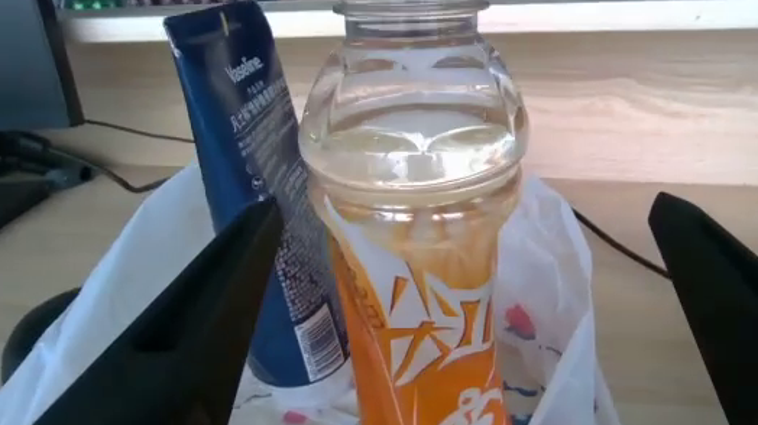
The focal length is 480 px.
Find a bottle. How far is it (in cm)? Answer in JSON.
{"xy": [415, 126], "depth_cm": 11.1}
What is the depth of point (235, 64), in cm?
17.3
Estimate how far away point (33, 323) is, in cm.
29.3
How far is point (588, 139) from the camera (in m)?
0.470
